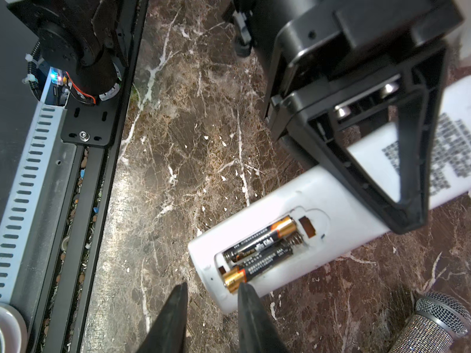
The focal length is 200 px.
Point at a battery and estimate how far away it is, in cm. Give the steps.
Position in the image: (283, 228)
Edge pixels: (225, 260), (293, 221)
Size in pixels = √((293 − 225)² + (260 − 221)²) = 78 px
True size ≈ 4.6 cm
Depth = focal length × true size / size in pixels = 200 × 4.6 / 78 = 11.8 cm
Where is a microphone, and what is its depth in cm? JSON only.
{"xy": [440, 322], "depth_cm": 26.0}
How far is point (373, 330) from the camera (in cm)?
28.7
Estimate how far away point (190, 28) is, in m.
0.37
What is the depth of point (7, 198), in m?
0.27
